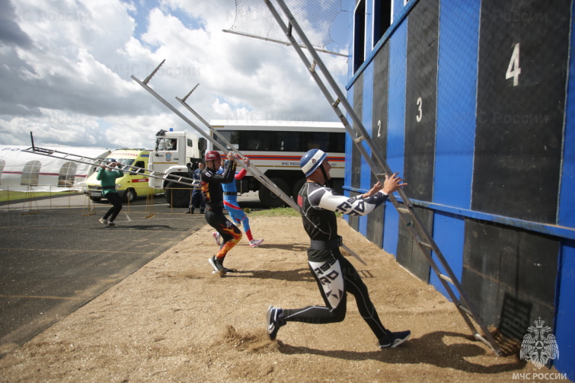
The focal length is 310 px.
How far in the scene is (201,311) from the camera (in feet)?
12.4

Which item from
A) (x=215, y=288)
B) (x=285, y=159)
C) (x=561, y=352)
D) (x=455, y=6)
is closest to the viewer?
(x=561, y=352)

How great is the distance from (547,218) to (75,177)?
24934 mm

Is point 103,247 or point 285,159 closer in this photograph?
point 103,247

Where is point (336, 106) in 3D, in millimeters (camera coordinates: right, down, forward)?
(440, -767, 2822)

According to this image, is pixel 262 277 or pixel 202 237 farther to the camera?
pixel 202 237

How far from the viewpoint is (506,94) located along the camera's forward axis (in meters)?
2.89

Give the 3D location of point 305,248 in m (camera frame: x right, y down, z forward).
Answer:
(0.41, 1.26, 6.89)

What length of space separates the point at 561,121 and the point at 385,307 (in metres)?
2.59

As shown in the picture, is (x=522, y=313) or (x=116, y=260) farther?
(x=116, y=260)

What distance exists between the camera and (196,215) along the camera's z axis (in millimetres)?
12371

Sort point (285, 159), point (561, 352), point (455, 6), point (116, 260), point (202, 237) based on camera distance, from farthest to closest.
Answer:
1. point (285, 159)
2. point (202, 237)
3. point (116, 260)
4. point (455, 6)
5. point (561, 352)

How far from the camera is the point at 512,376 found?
244 cm

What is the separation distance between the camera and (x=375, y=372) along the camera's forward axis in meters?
2.55

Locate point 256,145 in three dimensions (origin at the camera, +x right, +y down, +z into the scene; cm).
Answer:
(-139, -206, 1401)

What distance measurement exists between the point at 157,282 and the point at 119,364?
2168 millimetres

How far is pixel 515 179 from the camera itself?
2.76 meters

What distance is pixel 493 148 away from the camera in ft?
10.0

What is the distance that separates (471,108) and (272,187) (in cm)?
308

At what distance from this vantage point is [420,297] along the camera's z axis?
409 centimetres

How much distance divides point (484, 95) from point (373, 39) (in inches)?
183

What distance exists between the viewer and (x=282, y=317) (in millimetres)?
2911

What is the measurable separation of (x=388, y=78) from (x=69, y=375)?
625 centimetres
